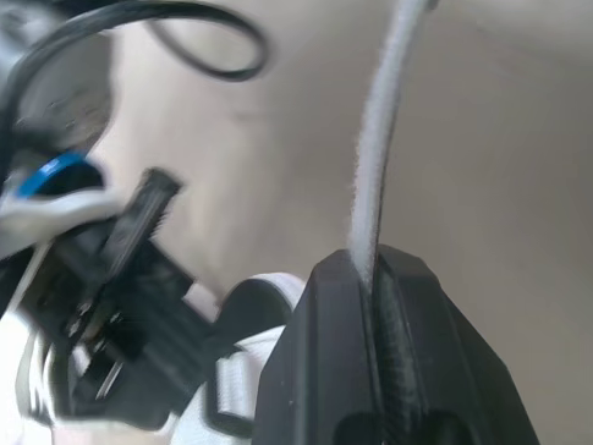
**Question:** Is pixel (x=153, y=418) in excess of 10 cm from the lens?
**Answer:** Yep

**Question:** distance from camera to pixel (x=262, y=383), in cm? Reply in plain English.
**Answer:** The camera is separated from pixel (x=262, y=383) by 6.5 cm.

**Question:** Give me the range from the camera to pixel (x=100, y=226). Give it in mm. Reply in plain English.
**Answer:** In this image, the depth of pixel (x=100, y=226) is roughly 194 mm.

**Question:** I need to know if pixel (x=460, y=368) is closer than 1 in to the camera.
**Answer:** Nope

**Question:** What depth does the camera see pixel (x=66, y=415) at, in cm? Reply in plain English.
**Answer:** Looking through the camera, pixel (x=66, y=415) is about 20.1 cm away.

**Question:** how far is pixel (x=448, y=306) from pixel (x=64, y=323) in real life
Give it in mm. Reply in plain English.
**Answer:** The actual distance between pixel (x=64, y=323) and pixel (x=448, y=306) is close to 166 mm.

